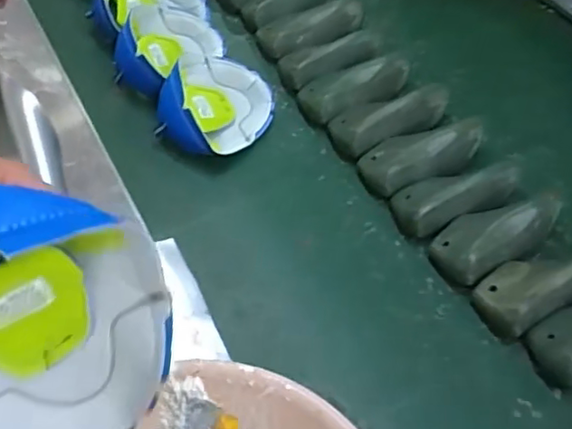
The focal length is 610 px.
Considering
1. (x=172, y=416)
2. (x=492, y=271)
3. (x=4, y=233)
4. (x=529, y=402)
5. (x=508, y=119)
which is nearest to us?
(x=4, y=233)

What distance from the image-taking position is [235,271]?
74.4 centimetres

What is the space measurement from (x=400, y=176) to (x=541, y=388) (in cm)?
30.0

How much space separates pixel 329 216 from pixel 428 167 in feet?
0.48

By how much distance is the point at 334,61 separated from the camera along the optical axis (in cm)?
91.8

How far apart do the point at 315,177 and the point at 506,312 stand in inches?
11.87

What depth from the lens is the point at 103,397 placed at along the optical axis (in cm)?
38.5

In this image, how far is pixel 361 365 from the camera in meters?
0.66

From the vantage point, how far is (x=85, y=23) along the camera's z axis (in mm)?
991

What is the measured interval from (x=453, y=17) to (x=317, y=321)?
642 mm

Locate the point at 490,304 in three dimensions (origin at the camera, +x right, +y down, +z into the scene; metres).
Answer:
(0.229, 0.101, 0.685)

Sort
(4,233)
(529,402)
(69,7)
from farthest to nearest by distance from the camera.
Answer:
(69,7) > (529,402) > (4,233)

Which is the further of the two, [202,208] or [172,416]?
[202,208]

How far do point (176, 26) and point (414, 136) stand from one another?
1.331 feet

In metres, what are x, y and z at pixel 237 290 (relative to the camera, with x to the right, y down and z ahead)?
(-0.057, 0.089, 0.724)

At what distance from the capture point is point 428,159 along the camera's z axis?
801 mm

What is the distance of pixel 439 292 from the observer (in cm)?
71.7

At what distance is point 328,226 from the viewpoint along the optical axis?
78.3 cm

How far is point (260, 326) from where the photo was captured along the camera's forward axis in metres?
0.69

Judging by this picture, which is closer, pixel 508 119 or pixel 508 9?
pixel 508 119

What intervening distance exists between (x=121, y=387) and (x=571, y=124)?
30.59 inches

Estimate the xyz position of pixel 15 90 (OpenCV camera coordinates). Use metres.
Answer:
(-0.306, -0.141, 0.693)

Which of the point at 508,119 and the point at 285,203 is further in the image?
the point at 508,119
